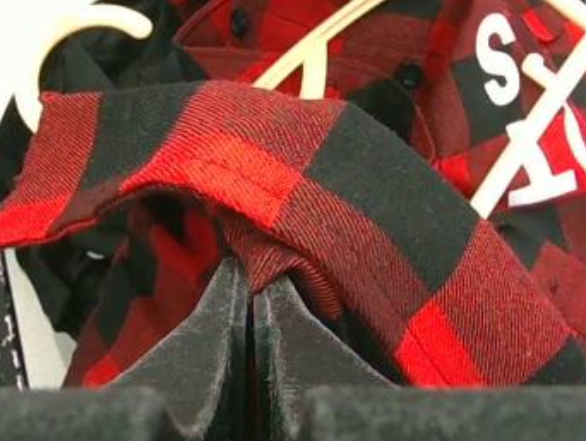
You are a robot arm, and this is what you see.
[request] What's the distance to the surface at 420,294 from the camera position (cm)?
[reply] 13.6
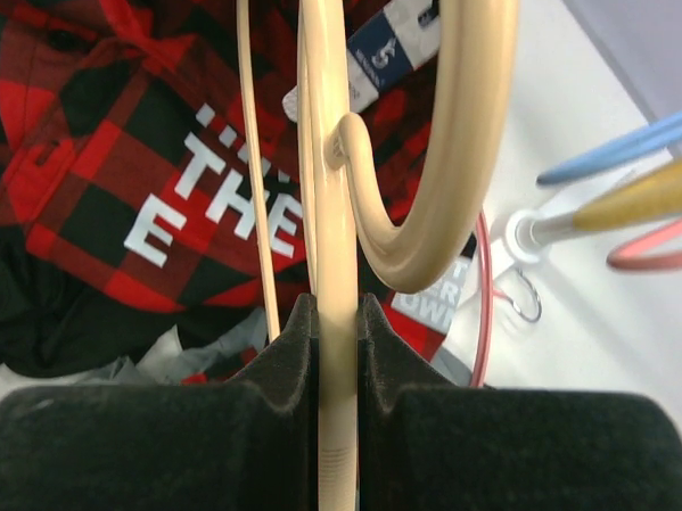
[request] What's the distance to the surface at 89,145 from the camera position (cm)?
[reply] 24.4
